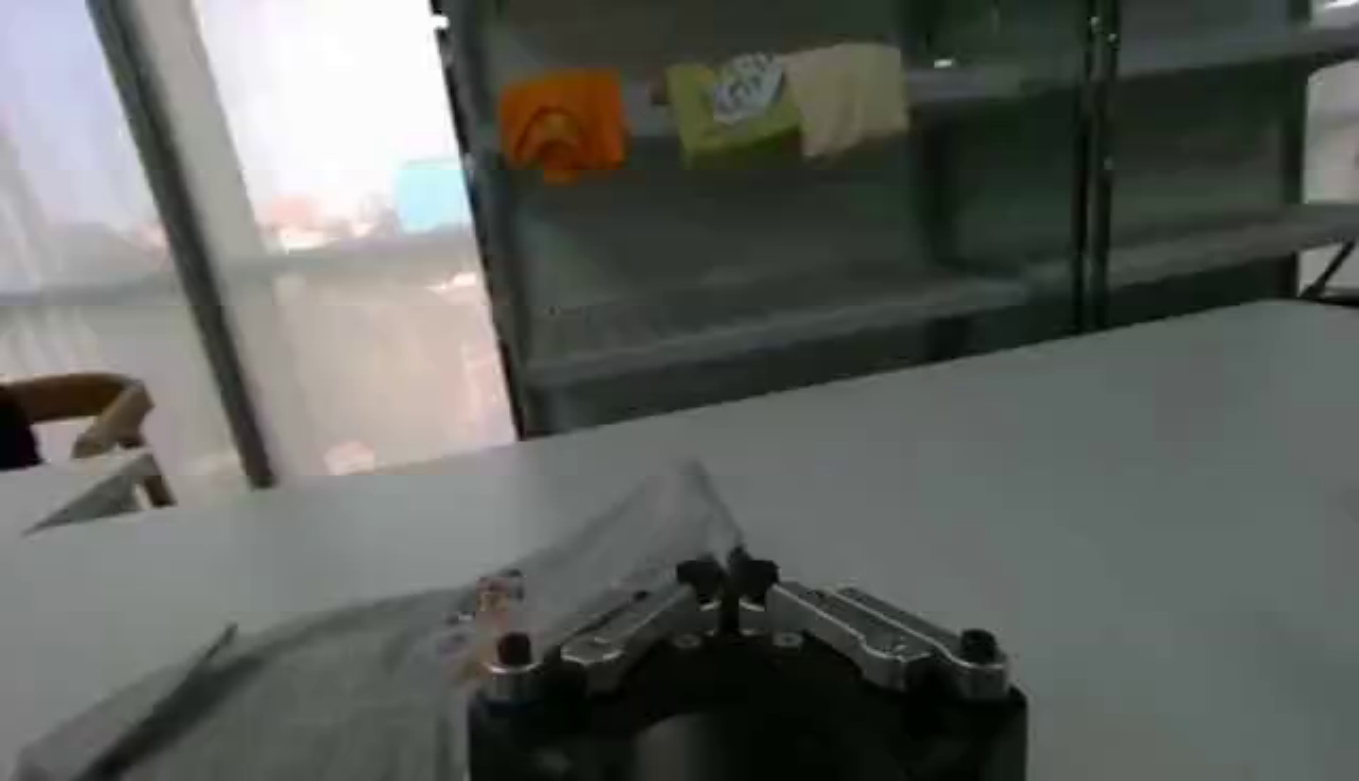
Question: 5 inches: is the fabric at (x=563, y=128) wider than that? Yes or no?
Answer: yes

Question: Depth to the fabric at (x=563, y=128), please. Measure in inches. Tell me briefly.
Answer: 40.2 inches from the camera.

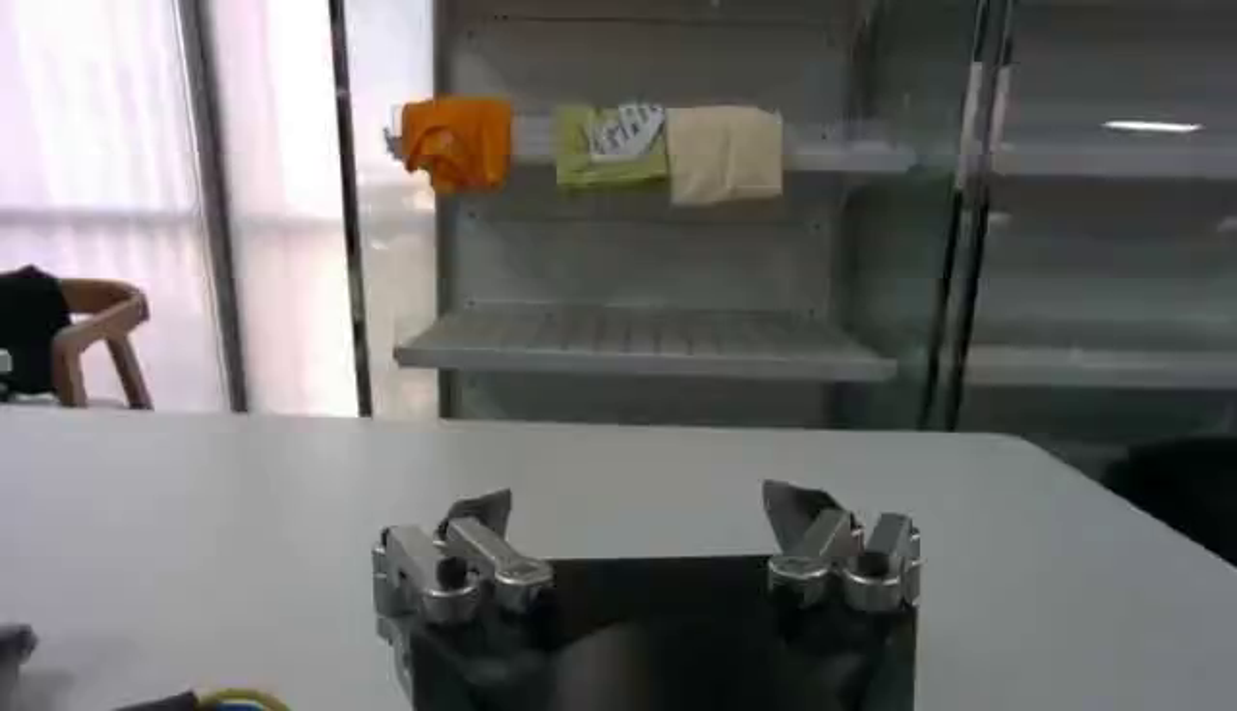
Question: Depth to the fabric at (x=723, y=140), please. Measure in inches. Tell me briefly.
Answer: 41.6 inches from the camera.

